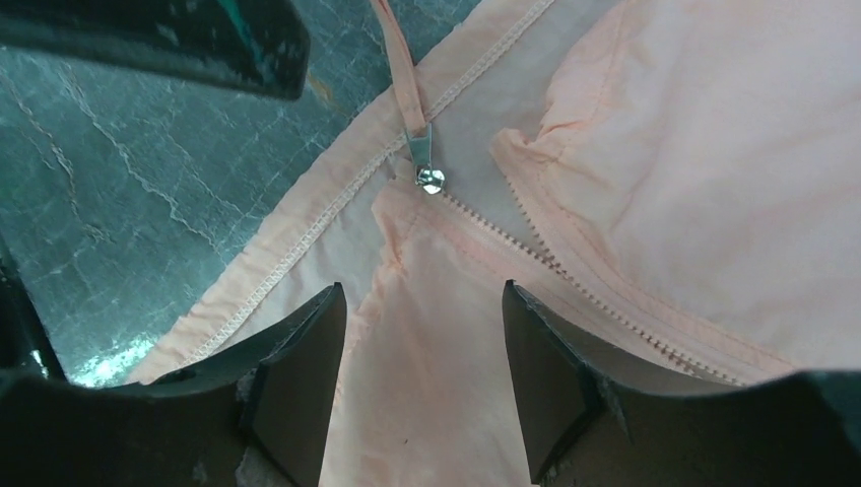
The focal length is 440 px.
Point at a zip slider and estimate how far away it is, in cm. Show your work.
Location: (428, 177)
Opposite edges: (419, 136), (434, 194)
Span in the image = sqrt((434 - 419)**2 + (194 - 136)**2) = 60 px
Actual span ~ 2.5 cm
Distance = focal length * actual span / span in the image = 440 * 2.5 / 60 = 18.3 cm
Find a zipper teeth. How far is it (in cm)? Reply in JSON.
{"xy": [518, 248], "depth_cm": 17.7}
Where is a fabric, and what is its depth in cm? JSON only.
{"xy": [566, 100], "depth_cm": 15.4}
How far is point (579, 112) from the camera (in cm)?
15.1
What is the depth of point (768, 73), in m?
0.17
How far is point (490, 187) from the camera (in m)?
0.18
